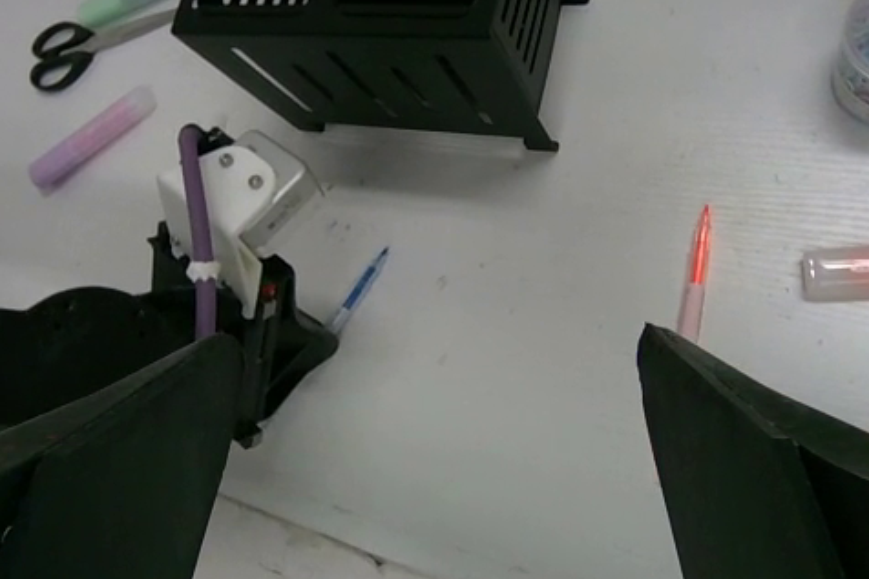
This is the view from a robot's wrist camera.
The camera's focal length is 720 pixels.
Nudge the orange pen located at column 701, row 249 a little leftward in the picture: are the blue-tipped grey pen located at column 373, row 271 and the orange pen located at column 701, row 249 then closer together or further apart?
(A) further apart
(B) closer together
B
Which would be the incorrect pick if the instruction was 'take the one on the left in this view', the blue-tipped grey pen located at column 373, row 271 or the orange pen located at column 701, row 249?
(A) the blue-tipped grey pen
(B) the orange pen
B
